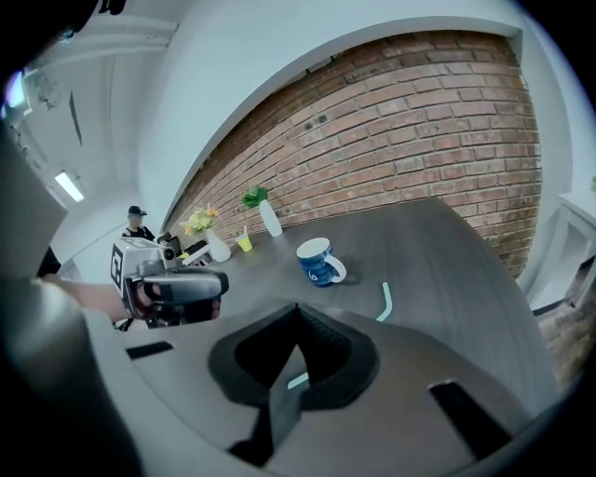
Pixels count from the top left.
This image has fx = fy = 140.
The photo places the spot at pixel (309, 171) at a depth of 66 centimeters.
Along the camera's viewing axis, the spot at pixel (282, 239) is 69 centimeters out.
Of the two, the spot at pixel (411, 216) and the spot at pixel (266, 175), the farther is the spot at pixel (266, 175).
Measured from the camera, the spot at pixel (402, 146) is 42 centimeters away.
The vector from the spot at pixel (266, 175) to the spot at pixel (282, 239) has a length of 39 centimeters.
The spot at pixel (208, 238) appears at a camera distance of 70 centimeters.
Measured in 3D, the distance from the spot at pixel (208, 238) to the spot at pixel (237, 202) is 40 centimeters.
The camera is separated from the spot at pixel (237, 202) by 101 centimeters.
